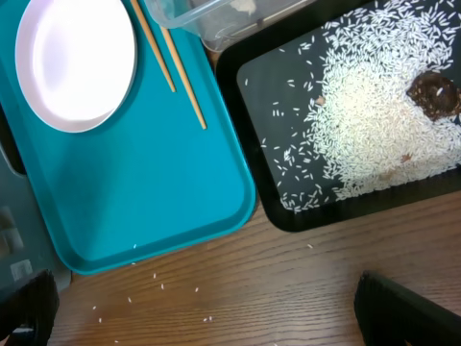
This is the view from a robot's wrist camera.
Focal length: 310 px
<question>Left/right offset of the white bowl at (76, 46) with respect to the end effector? Report lengths in cm.</question>
<answer>16.5 centimetres left</answer>
<question>How far is the white bowl at (76, 46) in front of your fingers, counting only the direction they point? Report lengths in cm.</question>
<answer>34.9 centimetres</answer>
<question>In this wrist-cam shot, is the brown food scrap at (434, 92) on the left or the right side of the fingers?</question>
<answer>Right</answer>
